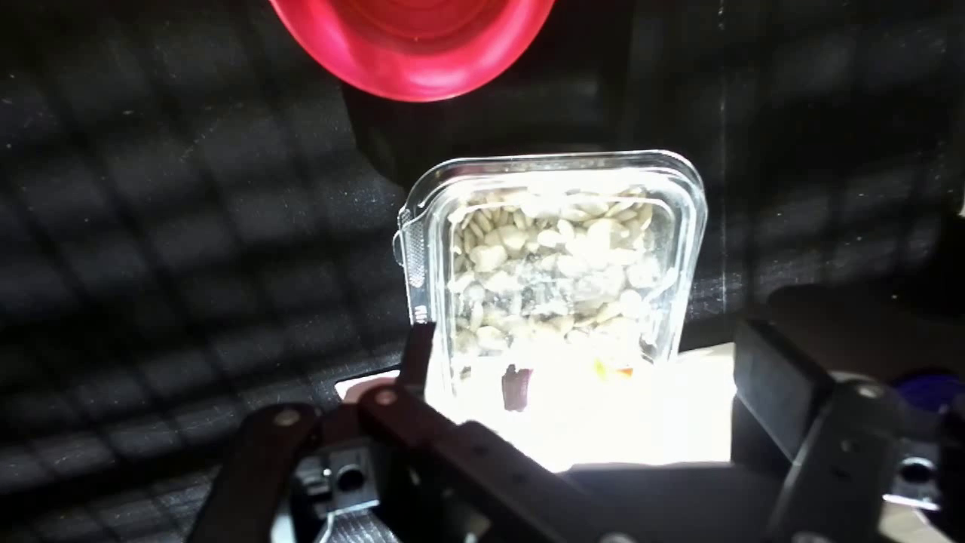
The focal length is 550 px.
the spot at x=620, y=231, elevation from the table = 5.2 cm
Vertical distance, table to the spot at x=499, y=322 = 4.4 cm
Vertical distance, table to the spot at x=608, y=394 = 6.4 cm
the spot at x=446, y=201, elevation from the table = 5.7 cm
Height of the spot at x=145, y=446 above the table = 0.0 cm
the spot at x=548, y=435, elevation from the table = 6.1 cm
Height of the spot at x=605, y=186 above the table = 5.3 cm
